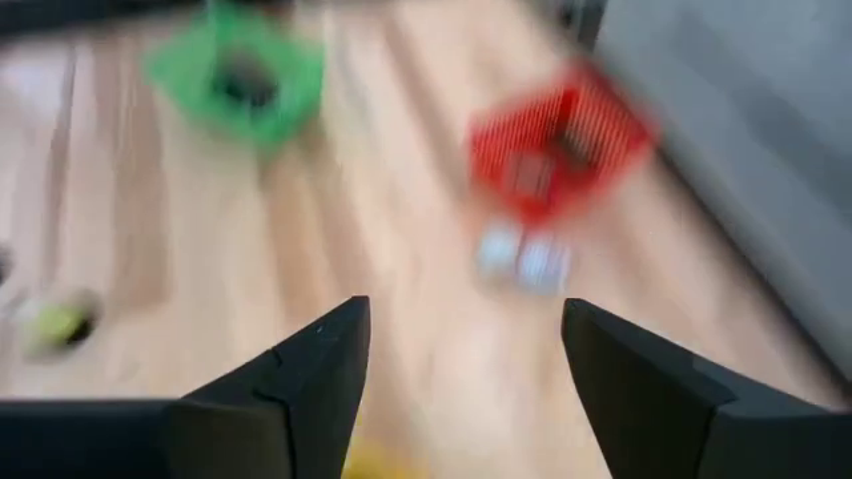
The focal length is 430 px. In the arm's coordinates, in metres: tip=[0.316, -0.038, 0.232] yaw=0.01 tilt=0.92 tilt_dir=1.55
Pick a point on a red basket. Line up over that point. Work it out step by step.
Red basket: at (557, 144)
Spot straight below the gripper: (427, 444)
Offset right in the image ~ 0.139 m
Offset up in the image ~ 0.292 m
Image right, in the arm's axes = (cos(yaw), sin(yaw)) = (cos(0.01), sin(0.01)) = (1.000, 0.010)
Image up, in the arm's axes = (-sin(yaw), cos(yaw)) = (-0.010, 1.000)
Move = offset right * image right + offset up * image up = 0.139 * (1.000, 0.010) + 0.292 * (-0.010, 1.000) = (0.136, 0.293) m
New position = tip + move = (0.316, -0.038) + (0.136, 0.293) = (0.452, 0.255) m
Length of the move = sqrt(0.136**2 + 0.293**2) = 0.323 m
Lined up to begin with (within 0.02 m)? 0.323 >= 0.02, so no
